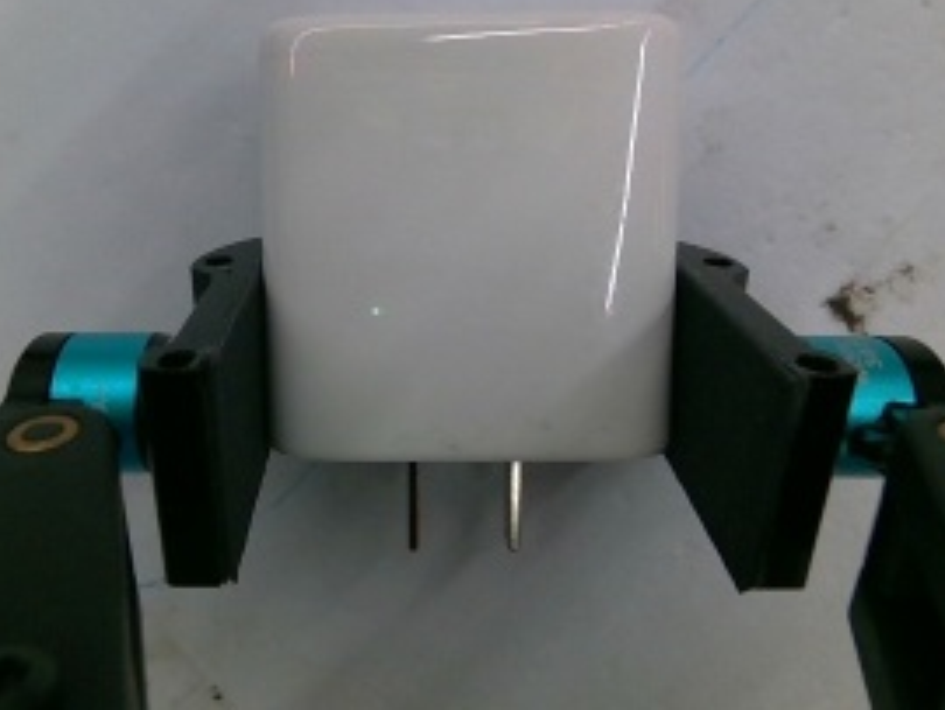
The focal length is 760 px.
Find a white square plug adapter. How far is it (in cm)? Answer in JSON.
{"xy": [470, 131], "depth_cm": 7.7}
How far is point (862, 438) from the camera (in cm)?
7.5
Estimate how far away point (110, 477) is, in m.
0.063
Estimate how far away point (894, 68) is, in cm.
10.4
